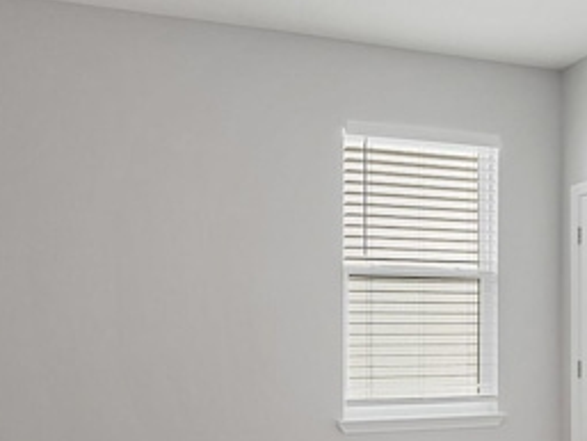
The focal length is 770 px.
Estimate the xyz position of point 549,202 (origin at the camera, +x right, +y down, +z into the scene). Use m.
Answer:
(1.41, -0.09, 4.15)

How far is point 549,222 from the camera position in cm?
413

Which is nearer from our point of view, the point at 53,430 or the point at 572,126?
the point at 53,430

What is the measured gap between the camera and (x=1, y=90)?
3496 mm

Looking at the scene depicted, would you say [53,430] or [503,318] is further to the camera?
[503,318]

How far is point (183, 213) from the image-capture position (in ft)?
11.9

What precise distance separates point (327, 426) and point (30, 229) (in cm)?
161

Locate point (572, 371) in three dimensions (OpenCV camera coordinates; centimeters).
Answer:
(150, 81, 392)

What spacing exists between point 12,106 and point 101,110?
359 millimetres

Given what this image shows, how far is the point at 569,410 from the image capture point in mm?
3938

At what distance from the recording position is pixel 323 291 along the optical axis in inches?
147

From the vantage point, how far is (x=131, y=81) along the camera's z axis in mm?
3648

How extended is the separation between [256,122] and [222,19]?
480mm

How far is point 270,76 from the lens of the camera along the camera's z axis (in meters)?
3.82

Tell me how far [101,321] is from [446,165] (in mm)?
1916

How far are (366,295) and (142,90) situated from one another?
4.69ft

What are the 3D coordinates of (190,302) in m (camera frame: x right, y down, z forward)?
(-0.46, 0.39, 3.57)

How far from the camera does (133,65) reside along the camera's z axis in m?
3.66

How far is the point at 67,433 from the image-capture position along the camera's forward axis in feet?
11.0

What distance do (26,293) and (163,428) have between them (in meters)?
0.83
